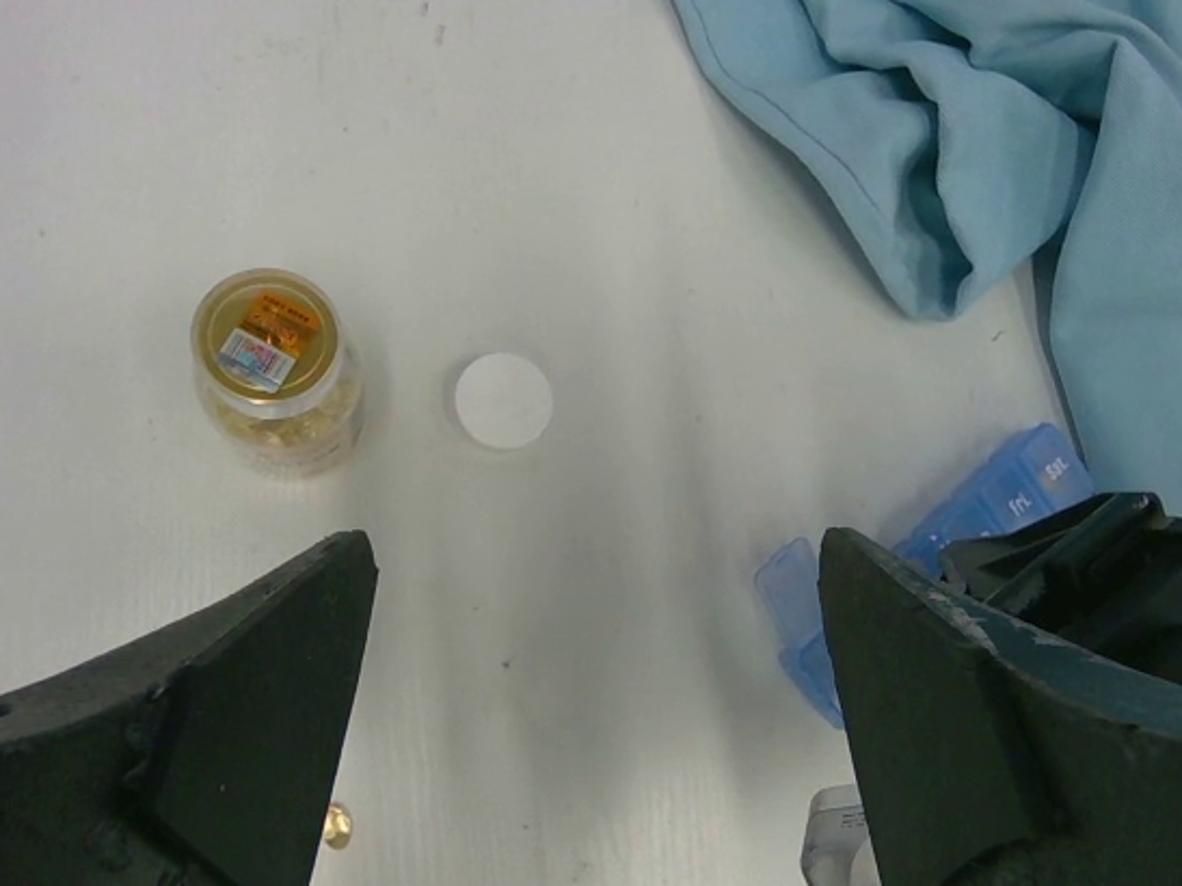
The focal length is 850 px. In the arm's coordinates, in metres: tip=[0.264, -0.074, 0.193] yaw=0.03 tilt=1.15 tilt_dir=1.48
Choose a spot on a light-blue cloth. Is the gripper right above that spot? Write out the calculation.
Light-blue cloth: pixel (1012, 87)
Where the gripper would land: (478, 606)
Gap right in the image ~ 0.229 m
Gap up in the image ~ 0.229 m
Image right, in the arm's axes = (cos(yaw), sin(yaw)) = (cos(0.03), sin(0.03)) = (1.000, 0.030)
Image up, in the arm's axes = (-sin(yaw), cos(yaw)) = (-0.030, 1.000)
Move = gap right * image right + gap up * image up = 0.229 * (1.000, 0.030) + 0.229 * (-0.030, 1.000) = (0.222, 0.236) m
Goal = tip + move = (0.264, -0.074) + (0.222, 0.236) = (0.486, 0.162) m
Length of the move = sqrt(0.222**2 + 0.236**2) = 0.324 m
Lined up (within 0.02 m)? 0.324 >= 0.02, so no
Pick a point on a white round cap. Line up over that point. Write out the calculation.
White round cap: pixel (502, 396)
Where the gripper would land: (478, 606)
Gap right in the image ~ 0.007 m
Gap up in the image ~ 0.082 m
Image right, in the arm's axes = (cos(yaw), sin(yaw)) = (cos(0.03), sin(0.03)) = (1.000, 0.030)
Image up, in the arm's axes = (-sin(yaw), cos(yaw)) = (-0.030, 1.000)
Move = gap right * image right + gap up * image up = 0.007 * (1.000, 0.030) + 0.082 * (-0.030, 1.000) = (0.005, 0.082) m
Goal = tip + move = (0.264, -0.074) + (0.005, 0.082) = (0.269, 0.008) m
Length of the move = sqrt(0.005**2 + 0.082**2) = 0.082 m
Lined up before the move (within 0.02 m)? 0.082 >= 0.02, so no
